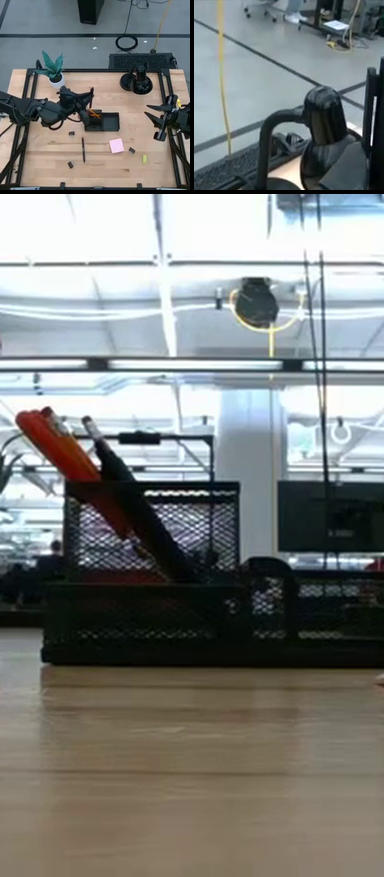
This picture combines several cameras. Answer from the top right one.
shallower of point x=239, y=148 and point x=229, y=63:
Point x=239, y=148.
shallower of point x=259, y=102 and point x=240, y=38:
Point x=259, y=102.
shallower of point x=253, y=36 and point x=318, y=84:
Point x=318, y=84.
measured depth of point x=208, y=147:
216 cm.
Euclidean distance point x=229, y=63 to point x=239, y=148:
140 cm.
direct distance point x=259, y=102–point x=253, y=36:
162 cm.
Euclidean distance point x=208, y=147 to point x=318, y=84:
137 cm.
